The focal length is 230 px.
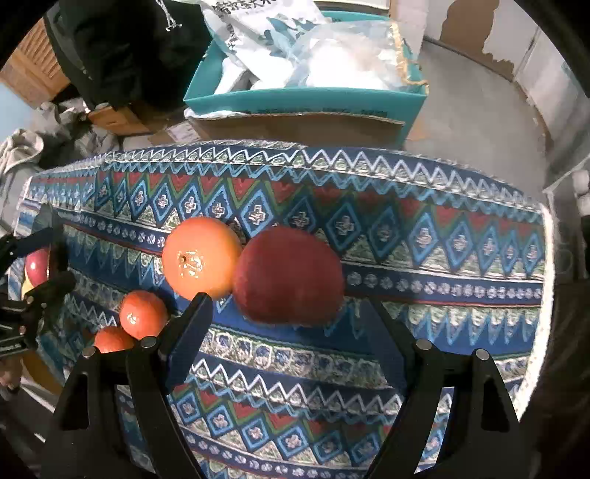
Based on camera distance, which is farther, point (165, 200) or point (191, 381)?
point (165, 200)

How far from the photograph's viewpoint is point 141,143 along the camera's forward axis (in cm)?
74.8

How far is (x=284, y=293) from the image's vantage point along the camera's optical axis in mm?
120

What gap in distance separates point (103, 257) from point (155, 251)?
0.274ft

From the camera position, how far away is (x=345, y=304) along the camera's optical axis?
0.577 ft

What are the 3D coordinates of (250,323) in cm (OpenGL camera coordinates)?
(-3.1, -7.4, -18.6)

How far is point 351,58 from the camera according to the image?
0.235 meters

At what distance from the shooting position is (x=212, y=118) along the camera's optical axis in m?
0.303

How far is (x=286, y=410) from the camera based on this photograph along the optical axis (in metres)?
0.161

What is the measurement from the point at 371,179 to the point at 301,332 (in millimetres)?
139

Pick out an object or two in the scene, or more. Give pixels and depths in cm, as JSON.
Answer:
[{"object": "big orange", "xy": [200, 255], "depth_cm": 14.5}, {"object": "red apple", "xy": [290, 276], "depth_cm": 12.1}, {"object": "patterned tablecloth", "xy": [424, 236], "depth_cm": 16.7}]

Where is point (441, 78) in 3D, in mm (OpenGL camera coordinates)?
(711, 728, -651)

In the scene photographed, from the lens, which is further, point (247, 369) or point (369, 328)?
point (247, 369)

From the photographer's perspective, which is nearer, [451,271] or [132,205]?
[451,271]

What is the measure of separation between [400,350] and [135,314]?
0.644 ft

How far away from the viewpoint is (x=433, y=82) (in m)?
0.653

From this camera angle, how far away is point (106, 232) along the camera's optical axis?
21.4cm

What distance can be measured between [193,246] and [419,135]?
2.546 feet
